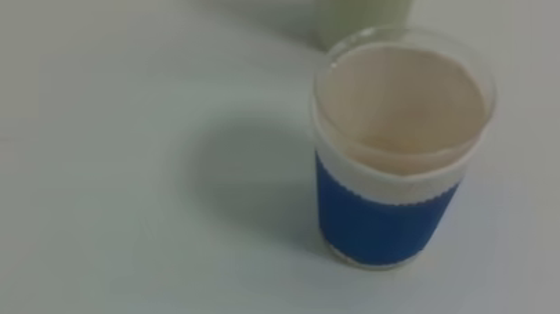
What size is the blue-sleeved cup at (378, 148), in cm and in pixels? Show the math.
Physical size ~ 11.1 cm
Opposite edges: (331, 248), (435, 33)
Size in pixels = sqrt((435 - 331)**2 + (248 - 33)**2) = 239 px
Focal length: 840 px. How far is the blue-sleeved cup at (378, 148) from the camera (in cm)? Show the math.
Distance = focal length * physical size / size in pixels = 840 * 11.1 / 239 = 39.0 cm
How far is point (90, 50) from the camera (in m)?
0.505
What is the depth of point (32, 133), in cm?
46.8
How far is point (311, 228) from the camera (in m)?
0.428
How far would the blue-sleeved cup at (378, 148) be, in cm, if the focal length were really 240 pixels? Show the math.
Distance = focal length * physical size / size in pixels = 240 * 11.1 / 239 = 11.1 cm
